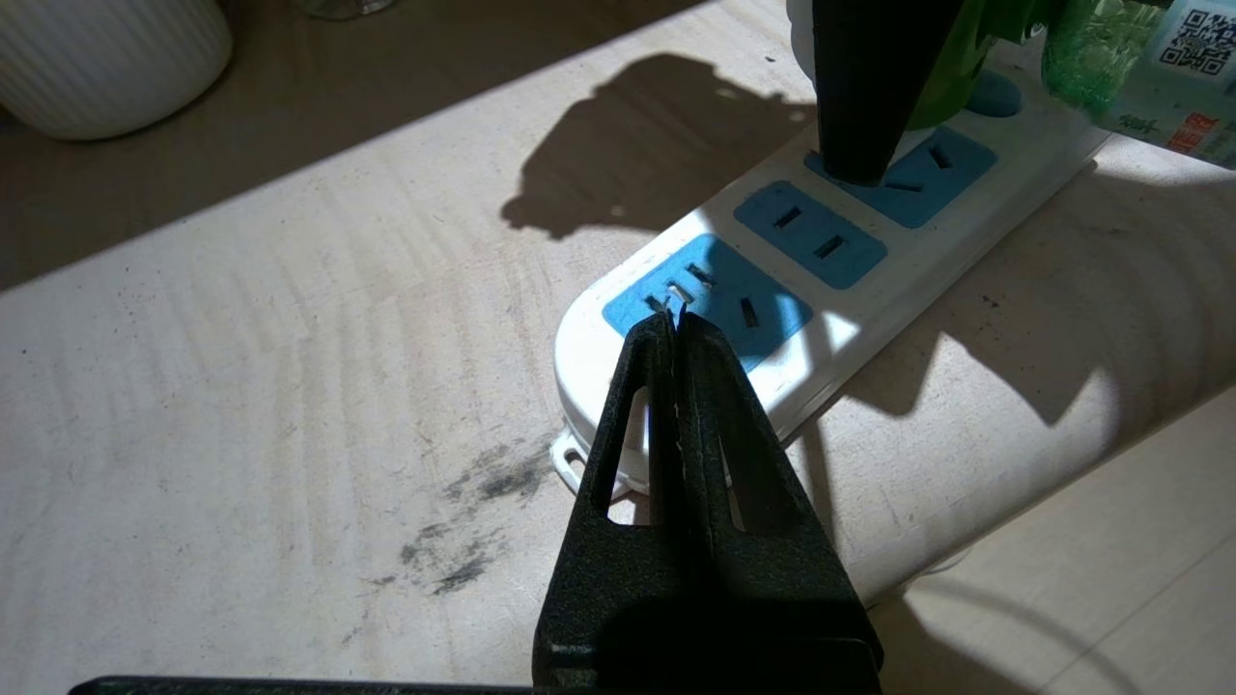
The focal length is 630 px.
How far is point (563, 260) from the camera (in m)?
0.206
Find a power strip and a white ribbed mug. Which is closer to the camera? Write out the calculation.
Power strip: pixel (808, 259), depth ≈ 15.2 cm
White ribbed mug: pixel (109, 61), depth ≈ 24.4 cm
Compare the depths: 15.2 < 24.4
Closer to the camera: power strip
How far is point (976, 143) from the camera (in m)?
0.162
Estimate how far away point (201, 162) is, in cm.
26.2
